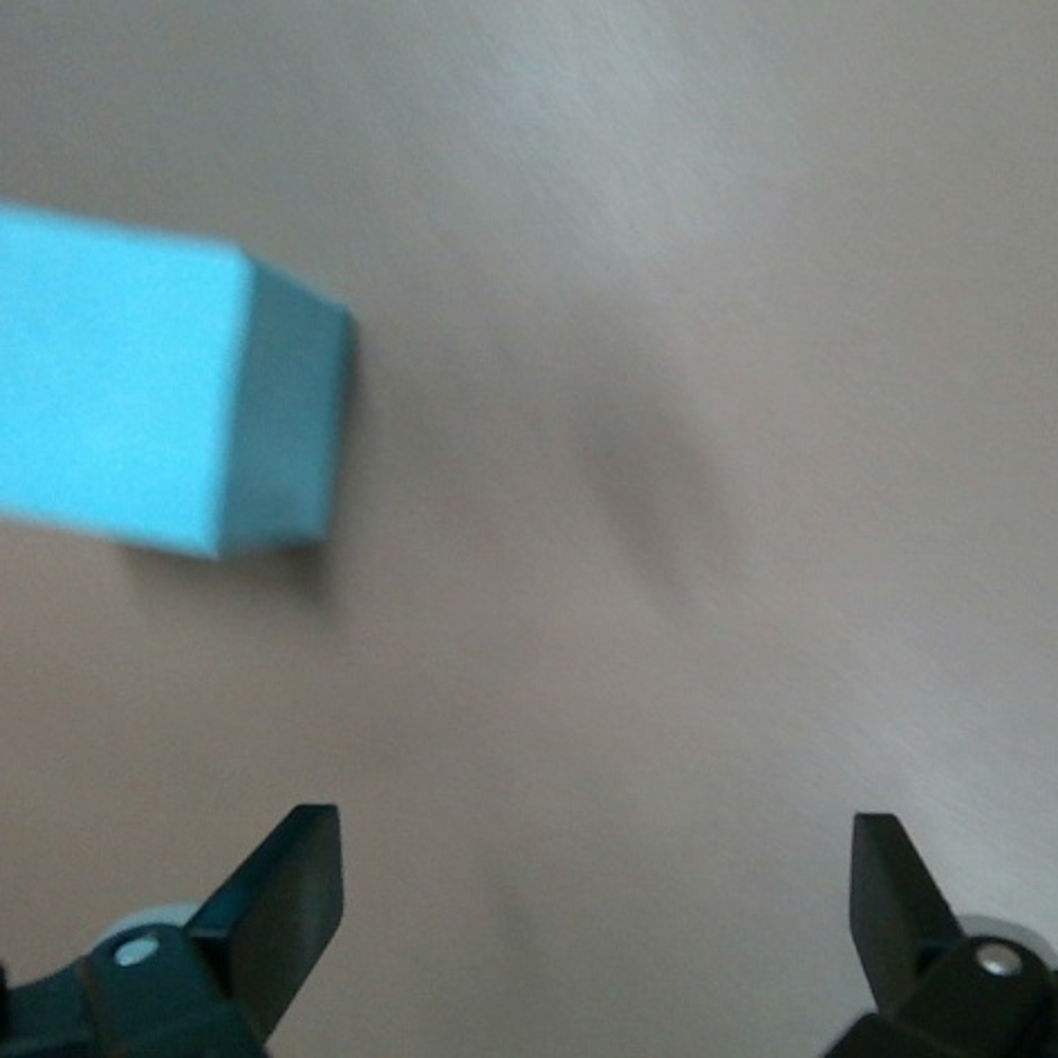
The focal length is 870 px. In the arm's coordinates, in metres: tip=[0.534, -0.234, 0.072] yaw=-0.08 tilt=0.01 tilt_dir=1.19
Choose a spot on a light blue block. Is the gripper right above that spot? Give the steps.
Light blue block: pixel (144, 384)
Going straight down, the gripper lands at: (614, 732)
Offset right in the picture ≈ -0.091 m
Offset up in the picture ≈ 0.092 m
Picture right, in the arm's axes = (cos(yaw), sin(yaw)) = (cos(-0.08), sin(-0.08)) = (0.997, -0.080)
Picture up, in the arm's axes = (-sin(yaw), cos(yaw)) = (0.080, 0.997)
Move = offset right × picture right + offset up × picture up = -0.091 × (0.997, -0.080) + 0.092 × (0.080, 0.997) = (-0.083, 0.099) m
New position = tip + move = (0.534, -0.234) + (-0.083, 0.099) = (0.451, -0.135) m
Distance to move = √((-0.083)² + 0.099²) = 0.129 m
Lined up (within 0.02 m)? 0.129 ≥ 0.02, so no
